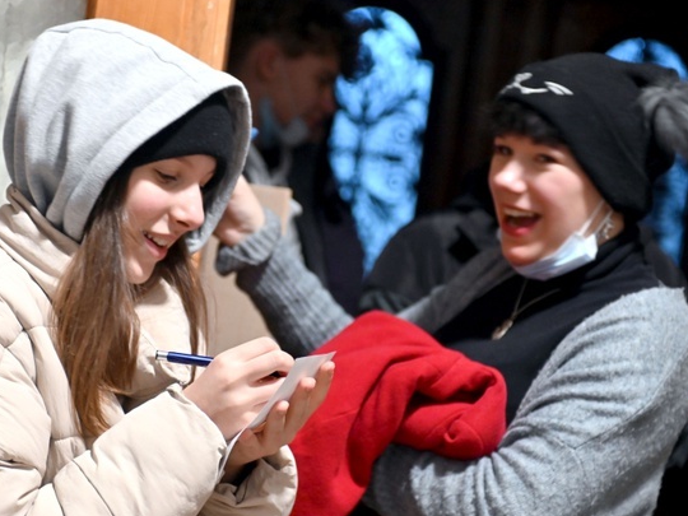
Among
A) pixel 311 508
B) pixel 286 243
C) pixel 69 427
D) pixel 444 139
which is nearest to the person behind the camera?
pixel 69 427

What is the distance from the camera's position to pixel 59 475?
148 cm

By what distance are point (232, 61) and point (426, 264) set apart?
109cm

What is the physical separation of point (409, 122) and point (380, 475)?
350 cm

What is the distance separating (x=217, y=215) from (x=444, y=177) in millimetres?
3503

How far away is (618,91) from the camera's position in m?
2.09

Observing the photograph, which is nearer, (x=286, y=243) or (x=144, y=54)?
(x=144, y=54)

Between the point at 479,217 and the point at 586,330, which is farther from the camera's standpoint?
the point at 479,217

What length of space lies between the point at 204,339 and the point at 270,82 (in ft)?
5.80

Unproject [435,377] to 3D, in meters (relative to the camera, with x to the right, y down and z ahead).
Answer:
(0.14, 0.18, 1.90)

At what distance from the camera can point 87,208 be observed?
5.03 feet

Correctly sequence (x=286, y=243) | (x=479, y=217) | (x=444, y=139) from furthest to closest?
(x=444, y=139) → (x=479, y=217) → (x=286, y=243)

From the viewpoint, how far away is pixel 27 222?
1.54m

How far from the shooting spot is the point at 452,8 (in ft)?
17.1

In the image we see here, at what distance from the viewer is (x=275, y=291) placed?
91.9 inches

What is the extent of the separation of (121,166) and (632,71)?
0.97 meters

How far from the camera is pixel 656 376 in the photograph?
1.94 meters

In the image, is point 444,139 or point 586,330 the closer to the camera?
point 586,330

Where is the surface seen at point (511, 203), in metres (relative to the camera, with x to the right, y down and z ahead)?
(0.28, -0.09, 2.11)

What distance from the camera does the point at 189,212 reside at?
162cm

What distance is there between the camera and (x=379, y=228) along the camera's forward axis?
5184mm

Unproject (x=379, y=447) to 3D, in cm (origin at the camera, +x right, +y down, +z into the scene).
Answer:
(5, 28, 188)

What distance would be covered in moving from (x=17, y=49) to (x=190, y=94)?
456 mm
